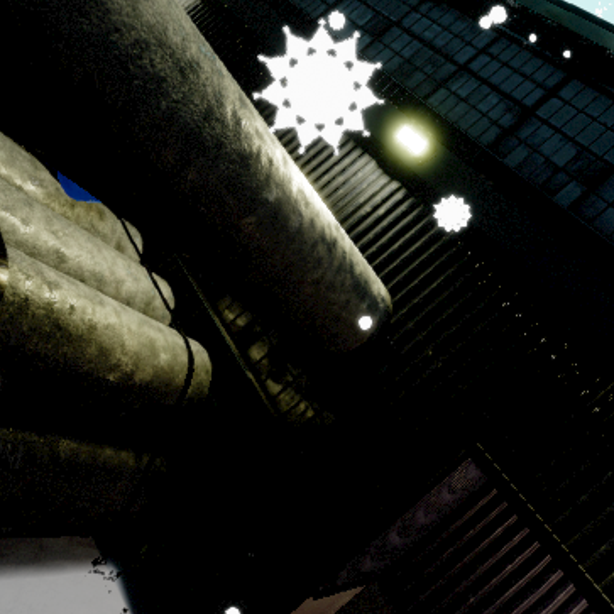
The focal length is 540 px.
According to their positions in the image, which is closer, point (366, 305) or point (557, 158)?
point (366, 305)

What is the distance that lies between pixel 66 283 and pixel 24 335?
602mm

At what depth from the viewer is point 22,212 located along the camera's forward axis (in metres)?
4.85

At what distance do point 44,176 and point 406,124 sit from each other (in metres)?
4.16

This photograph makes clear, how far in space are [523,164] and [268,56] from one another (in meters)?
4.37

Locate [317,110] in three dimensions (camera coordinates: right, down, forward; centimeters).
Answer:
(2, -30, 79)

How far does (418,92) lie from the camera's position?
22.4 feet

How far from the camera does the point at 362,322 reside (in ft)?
14.9

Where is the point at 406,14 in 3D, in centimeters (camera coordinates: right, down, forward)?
(149, -434, 740)

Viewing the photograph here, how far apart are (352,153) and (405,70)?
1.53 metres

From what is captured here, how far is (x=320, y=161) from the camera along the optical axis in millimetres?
6901

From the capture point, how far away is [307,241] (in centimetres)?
388

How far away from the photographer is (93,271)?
5579 mm

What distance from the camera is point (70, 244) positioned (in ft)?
17.5

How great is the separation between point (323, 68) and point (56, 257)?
196 inches

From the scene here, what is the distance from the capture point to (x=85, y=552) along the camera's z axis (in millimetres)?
5699

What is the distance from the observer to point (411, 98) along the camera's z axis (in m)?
6.66

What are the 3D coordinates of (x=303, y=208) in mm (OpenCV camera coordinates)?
(-11, -712, 3744)

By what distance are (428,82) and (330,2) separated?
2603 mm
